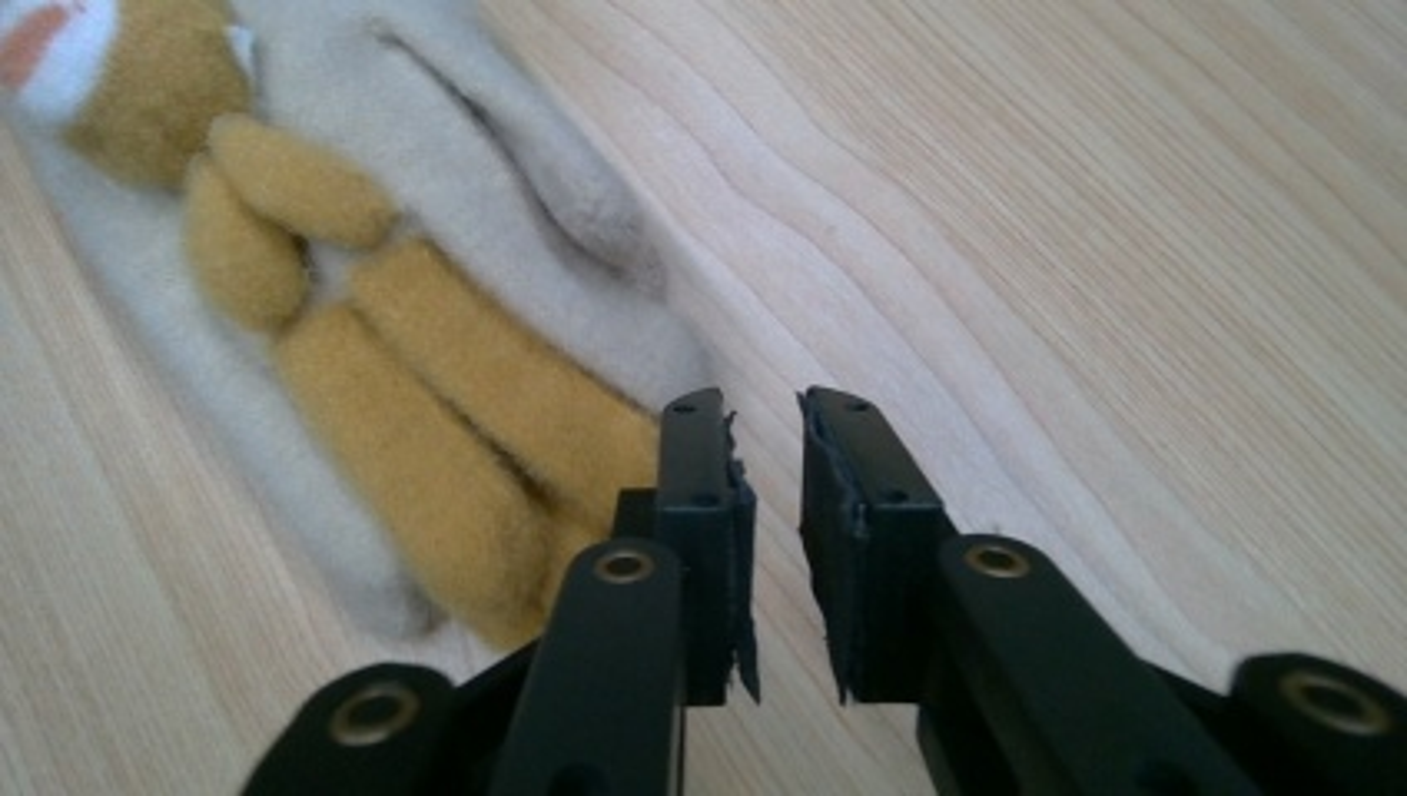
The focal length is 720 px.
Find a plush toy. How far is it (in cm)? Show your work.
Pixel: (383, 283)
Endpoints: (180, 384), (552, 106)
Size in pixels = √((552 - 180)² + (384 - 106)²) = 464 px
Physical size ≈ 8.7 cm
Depth = focal length · physical size / size in pixels = 720 · 8.7 / 464 = 13.5 cm
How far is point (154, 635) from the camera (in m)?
0.135
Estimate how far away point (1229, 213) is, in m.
0.172
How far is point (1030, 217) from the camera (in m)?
0.170
